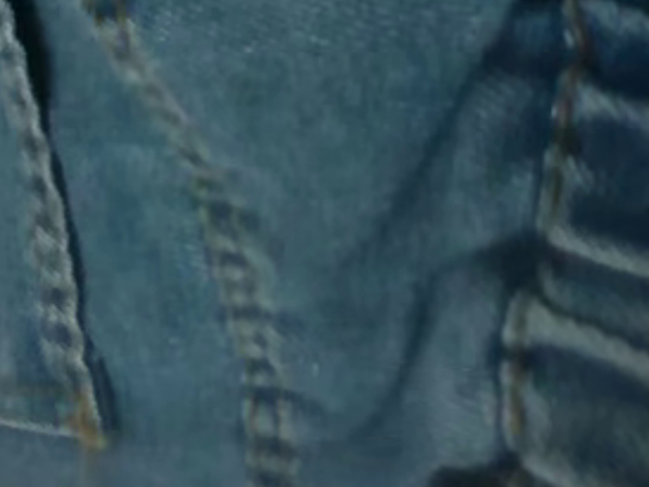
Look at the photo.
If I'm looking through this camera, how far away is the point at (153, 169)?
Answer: About 195 mm.
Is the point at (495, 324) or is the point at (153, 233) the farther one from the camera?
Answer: The point at (153, 233).
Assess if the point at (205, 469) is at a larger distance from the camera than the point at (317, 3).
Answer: Yes.
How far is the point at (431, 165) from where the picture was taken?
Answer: About 156 mm.
